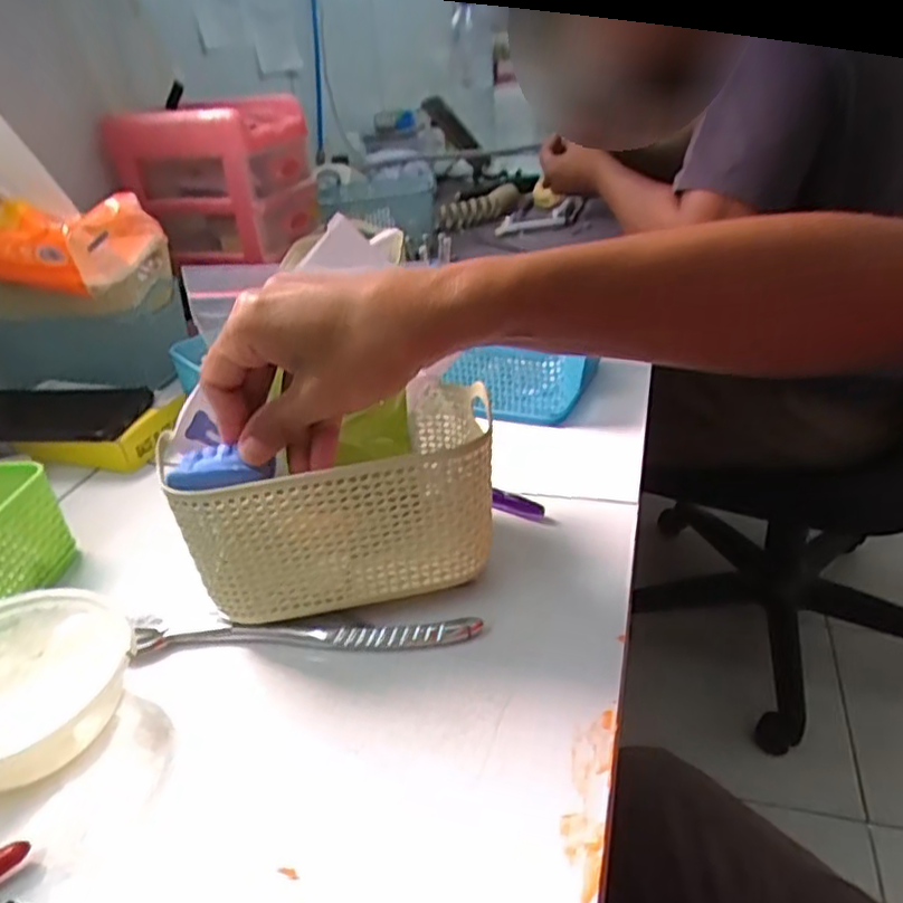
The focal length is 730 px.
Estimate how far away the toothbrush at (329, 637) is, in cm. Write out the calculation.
Edge pixels: (134, 640), (480, 633)
True size across the view ≈ 17.9 cm
Apparent size = √((480 − 134)² + (640 − 633)²) = 346 px
Depth = focal length × true size ÷ apparent size = 730 × 17.9 ÷ 346 = 37.8 cm
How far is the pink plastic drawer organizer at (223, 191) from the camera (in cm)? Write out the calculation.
Edge pixels: (116, 180), (315, 180)
True size across the view ≈ 21.9 cm
Apparent size = 315 − 116 = 199 px
Depth = focal length × true size ÷ apparent size = 730 × 21.9 ÷ 199 = 80.3 cm
